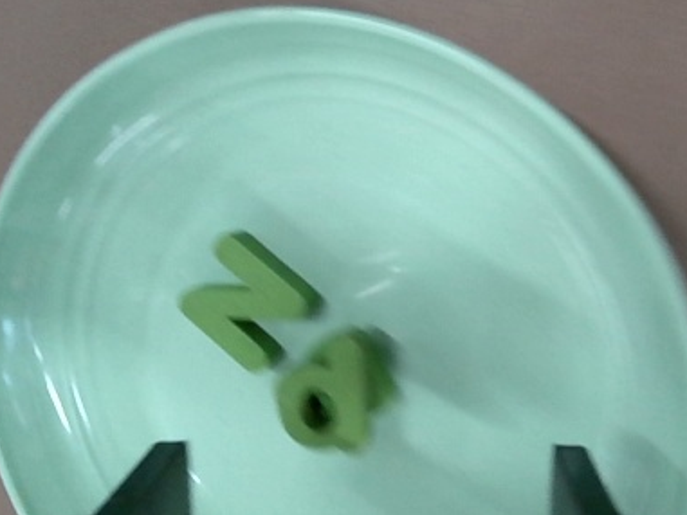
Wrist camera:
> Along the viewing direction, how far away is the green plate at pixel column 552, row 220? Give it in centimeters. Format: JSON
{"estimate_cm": 16.5}
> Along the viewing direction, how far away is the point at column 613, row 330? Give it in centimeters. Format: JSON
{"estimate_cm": 16.4}
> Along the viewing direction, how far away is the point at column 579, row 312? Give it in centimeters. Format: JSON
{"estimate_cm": 17.0}
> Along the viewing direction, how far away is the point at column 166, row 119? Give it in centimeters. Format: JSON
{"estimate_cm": 19.3}
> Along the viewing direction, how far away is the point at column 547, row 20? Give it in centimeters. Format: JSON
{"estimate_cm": 16.5}
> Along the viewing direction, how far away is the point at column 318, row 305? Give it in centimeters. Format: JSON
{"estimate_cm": 19.6}
